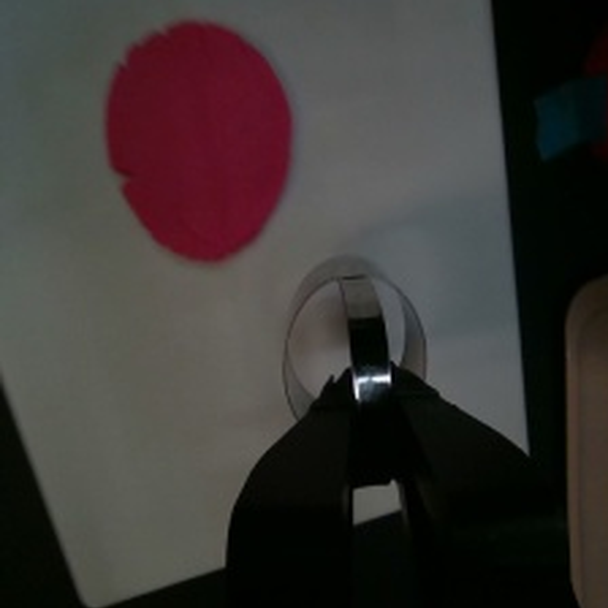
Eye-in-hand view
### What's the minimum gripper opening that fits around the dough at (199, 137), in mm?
Around 78 millimeters.

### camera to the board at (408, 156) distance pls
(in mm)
Around 198 millimeters.

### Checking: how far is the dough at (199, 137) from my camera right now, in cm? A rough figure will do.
Around 19 centimeters.

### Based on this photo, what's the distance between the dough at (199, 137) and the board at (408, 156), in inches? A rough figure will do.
Around 4 inches.

